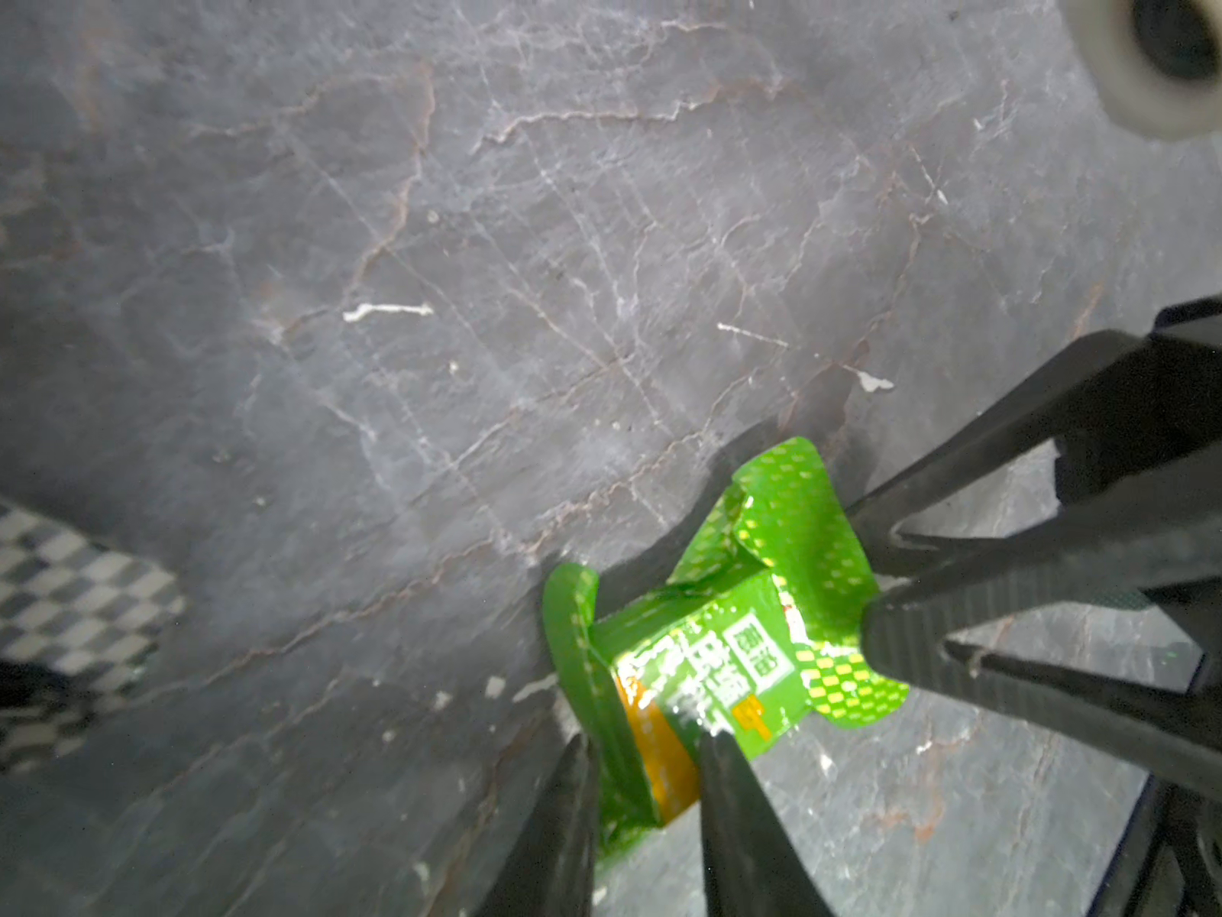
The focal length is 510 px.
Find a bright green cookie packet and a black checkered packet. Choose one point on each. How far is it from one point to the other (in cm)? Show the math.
Bright green cookie packet: at (731, 651), depth: about 10.1 cm
Black checkered packet: at (43, 613), depth: about 5.9 cm
Offset in the image plane: about 8.8 cm
Depth offset = 10.1 - 5.9 = 4.2 cm
Straight-line distance = sqrt(offset in the image plane^2 + depth offset^2) = sqrt(8.8^2 + 4.2^2) = 9.8 cm
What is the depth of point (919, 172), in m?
0.186
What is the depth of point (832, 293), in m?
0.157
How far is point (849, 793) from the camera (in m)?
0.136
